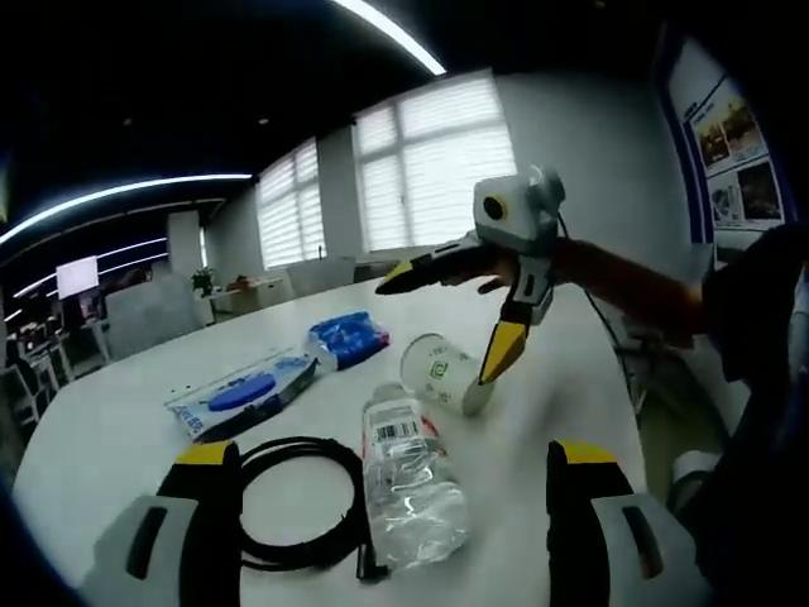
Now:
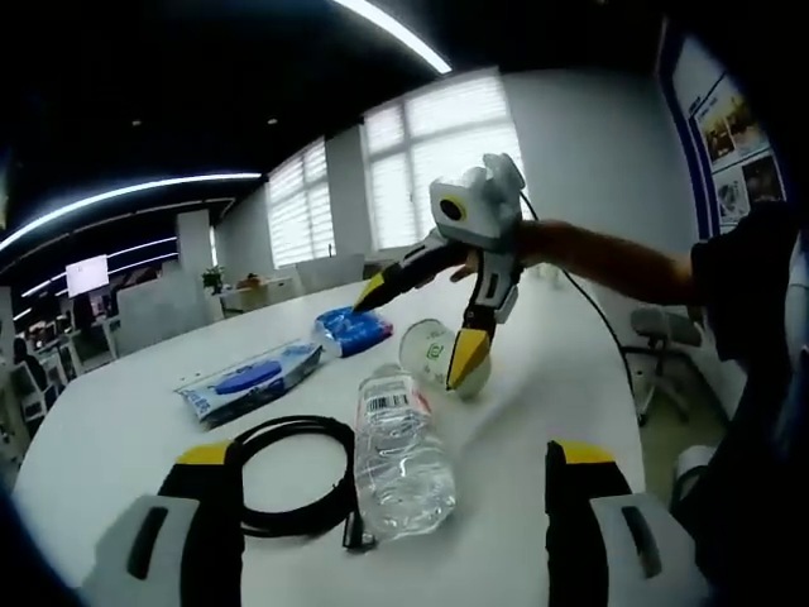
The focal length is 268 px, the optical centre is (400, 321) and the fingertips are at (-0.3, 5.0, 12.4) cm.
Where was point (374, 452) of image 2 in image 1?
[385, 483]
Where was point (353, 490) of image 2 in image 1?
[361, 519]
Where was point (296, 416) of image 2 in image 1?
[294, 438]
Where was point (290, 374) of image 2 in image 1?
[285, 390]
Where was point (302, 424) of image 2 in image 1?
[301, 446]
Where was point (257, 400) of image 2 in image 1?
[252, 418]
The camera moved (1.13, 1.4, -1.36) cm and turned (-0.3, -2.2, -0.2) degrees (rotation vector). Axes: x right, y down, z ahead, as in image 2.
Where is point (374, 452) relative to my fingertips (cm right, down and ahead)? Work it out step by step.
In image 1: (385, 483)
Lens distortion: too large to triangulate
Depth ≈ 13.0 cm
Right of the camera ≈ -1.4 cm
Down from the camera ≈ 6.9 cm
From the fingertips = (right, down, depth) − fingertips = (-1.4, 6.9, 13.0) − (-0.3, 5.0, 12.4) = (-1.1, 1.9, 0.6) cm
Between the fingers? no
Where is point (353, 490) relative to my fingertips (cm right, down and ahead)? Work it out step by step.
In image 1: (361, 519)
Lens distortion: too large to triangulate
Depth ≈ 14.7 cm
Right of the camera ≈ -3.0 cm
Down from the camera ≈ 10.9 cm
From the fingertips = (right, down, depth) − fingertips = (-3.0, 10.9, 14.7) − (-0.3, 5.0, 12.4) = (-2.7, 5.9, 2.3) cm
Between the fingers? no
